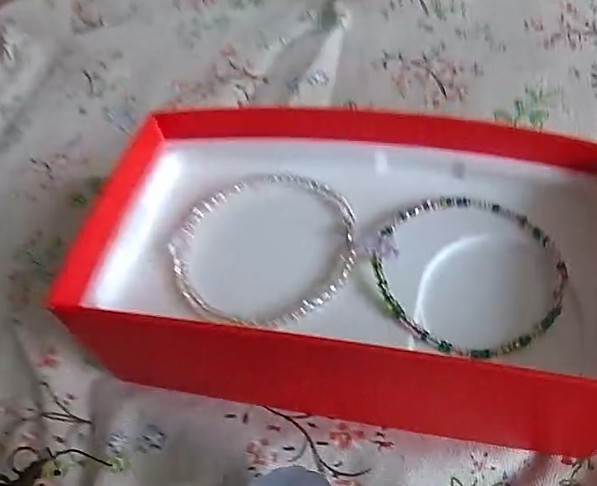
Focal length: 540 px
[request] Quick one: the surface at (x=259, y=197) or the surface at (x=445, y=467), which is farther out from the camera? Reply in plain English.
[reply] The surface at (x=259, y=197) is further away.
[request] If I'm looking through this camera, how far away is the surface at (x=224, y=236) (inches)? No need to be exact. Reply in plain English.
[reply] Roughly 8 inches.
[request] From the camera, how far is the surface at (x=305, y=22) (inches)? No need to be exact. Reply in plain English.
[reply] Somewhere near 13 inches.
